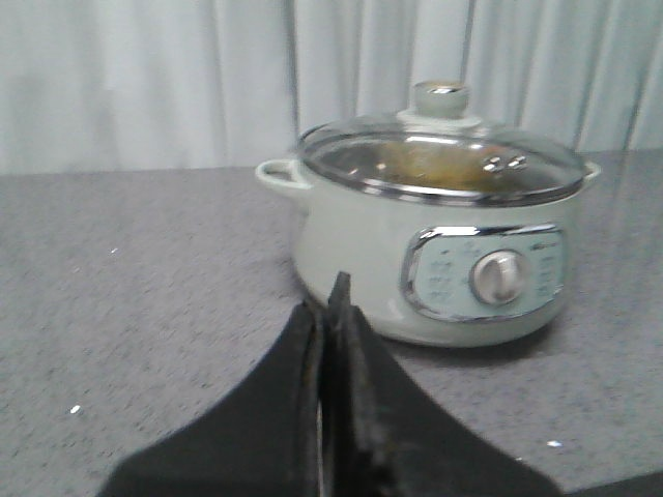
Estimate the camera's range to the pale knob seen at [440, 99]. I need it in cm. 40.7
How far off is the spot at [605, 232] from whoever took this picture? I need it in cm. 62.1
What's the as-the-crow-flies distance from the spot at [83, 177] to the pot seen at [436, 260]? I need it in cm. 60.2
distance from camera to the spot at [240, 106]? I need it in cm. 78.5
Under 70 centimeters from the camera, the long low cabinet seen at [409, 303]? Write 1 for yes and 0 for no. not in this picture
